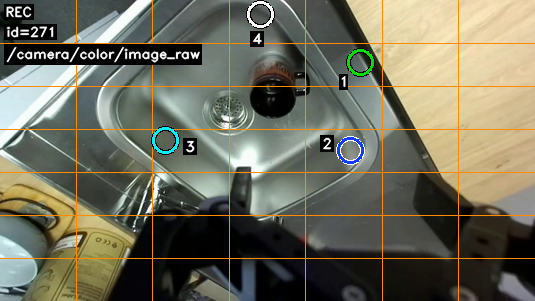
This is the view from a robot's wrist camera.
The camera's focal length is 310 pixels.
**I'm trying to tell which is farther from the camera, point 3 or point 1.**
point 3

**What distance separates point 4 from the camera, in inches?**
23 inches

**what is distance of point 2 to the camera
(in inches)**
26 inches

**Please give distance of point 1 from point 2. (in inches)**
8 inches

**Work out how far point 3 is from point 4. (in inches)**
13 inches

